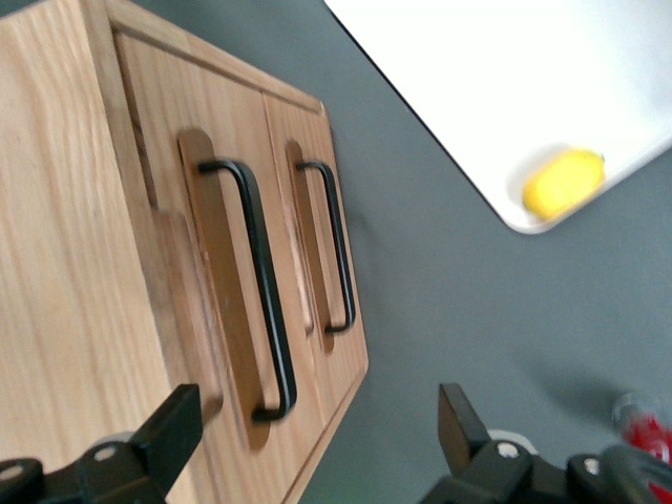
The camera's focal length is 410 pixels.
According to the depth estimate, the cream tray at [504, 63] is 0.421 metres from the camera.
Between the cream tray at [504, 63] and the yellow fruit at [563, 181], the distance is 0.141 metres.
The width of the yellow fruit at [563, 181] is 0.052 metres.
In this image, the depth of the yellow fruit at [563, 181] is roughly 0.387 metres.
